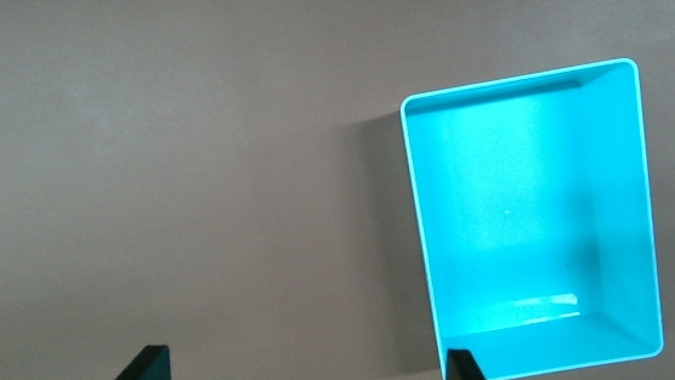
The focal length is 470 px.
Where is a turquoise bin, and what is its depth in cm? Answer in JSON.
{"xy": [528, 164], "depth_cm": 57.1}
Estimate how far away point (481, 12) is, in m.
0.550
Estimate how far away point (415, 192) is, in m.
0.522
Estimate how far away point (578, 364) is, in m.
0.508
